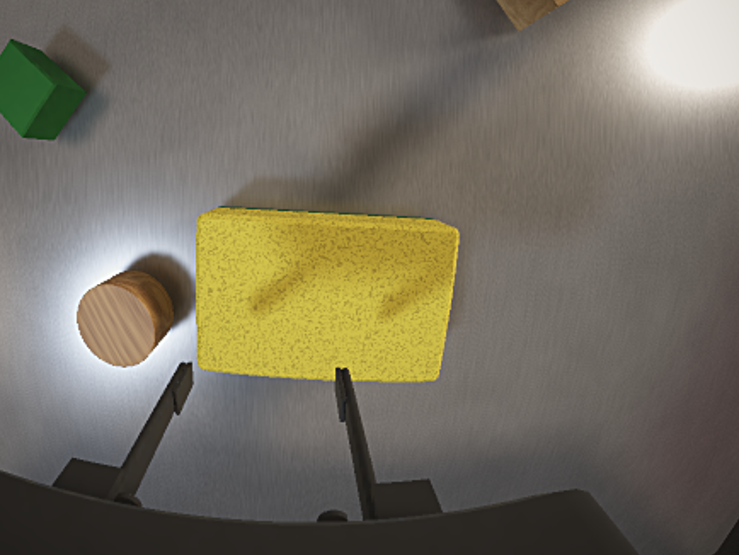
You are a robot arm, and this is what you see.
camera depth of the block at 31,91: 5 inches
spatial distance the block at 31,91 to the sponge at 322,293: 7 inches
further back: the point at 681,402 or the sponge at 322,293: the point at 681,402
